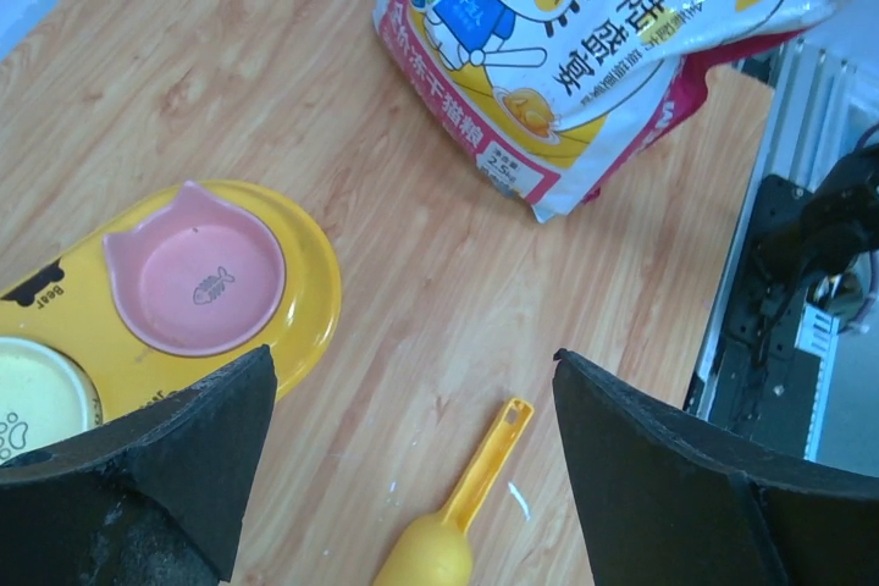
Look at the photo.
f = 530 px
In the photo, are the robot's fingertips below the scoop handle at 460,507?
no
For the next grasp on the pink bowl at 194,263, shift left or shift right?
left
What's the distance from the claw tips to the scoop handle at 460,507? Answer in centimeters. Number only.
30.5
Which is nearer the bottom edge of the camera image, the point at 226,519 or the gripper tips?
the point at 226,519
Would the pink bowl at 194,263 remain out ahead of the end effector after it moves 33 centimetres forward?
no
